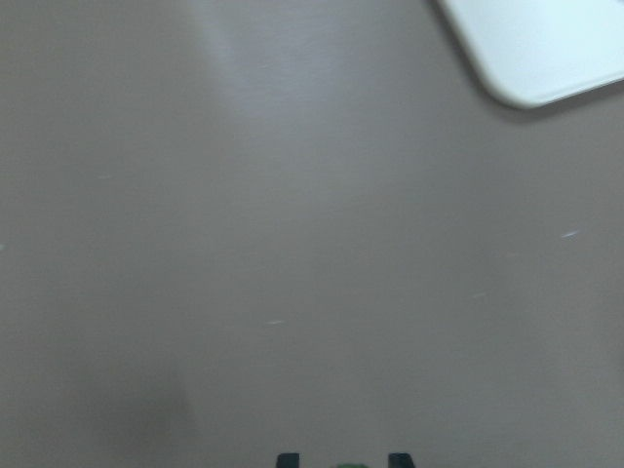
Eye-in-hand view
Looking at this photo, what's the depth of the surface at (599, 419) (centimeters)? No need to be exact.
Roughly 30 cm.
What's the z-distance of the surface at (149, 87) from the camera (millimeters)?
Roughly 283 mm.
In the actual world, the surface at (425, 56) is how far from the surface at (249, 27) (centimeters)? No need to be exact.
Roughly 14 cm.
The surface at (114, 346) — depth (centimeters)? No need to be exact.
Roughly 23 cm.
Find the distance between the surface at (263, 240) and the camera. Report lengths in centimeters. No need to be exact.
Roughly 27 cm.
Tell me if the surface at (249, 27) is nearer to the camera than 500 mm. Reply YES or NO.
YES.
